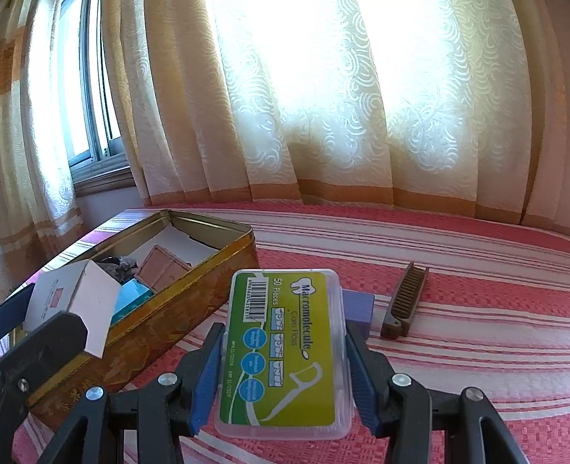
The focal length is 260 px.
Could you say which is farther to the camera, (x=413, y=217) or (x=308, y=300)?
(x=413, y=217)

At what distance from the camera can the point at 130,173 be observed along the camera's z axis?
0.628 m

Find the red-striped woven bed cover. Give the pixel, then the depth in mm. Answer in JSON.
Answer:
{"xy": [469, 351], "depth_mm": 154}

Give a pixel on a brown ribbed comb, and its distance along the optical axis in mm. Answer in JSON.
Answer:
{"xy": [404, 300], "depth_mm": 203}

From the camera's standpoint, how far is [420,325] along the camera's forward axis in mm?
192

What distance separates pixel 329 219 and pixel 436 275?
0.634 ft

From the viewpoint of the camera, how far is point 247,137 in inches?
16.59

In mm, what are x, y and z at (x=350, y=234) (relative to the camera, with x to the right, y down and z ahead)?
(91, 2, 351)

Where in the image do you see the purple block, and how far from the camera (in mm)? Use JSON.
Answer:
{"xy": [358, 311], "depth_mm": 192}

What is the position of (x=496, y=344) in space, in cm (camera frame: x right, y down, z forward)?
(18.3, 8.9, 15.1)

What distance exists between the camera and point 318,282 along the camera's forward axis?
11.6cm

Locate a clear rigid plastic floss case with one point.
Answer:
[283, 351]

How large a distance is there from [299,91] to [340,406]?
1.449ft

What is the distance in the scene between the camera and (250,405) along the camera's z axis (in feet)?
0.260

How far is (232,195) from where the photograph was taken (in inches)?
19.87

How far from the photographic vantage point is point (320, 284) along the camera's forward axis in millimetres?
116

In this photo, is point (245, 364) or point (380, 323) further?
point (380, 323)

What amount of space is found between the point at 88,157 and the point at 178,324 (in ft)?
3.125

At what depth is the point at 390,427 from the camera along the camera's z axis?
0.057 metres

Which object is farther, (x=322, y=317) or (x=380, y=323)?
(x=380, y=323)

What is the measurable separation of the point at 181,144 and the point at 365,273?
421 mm
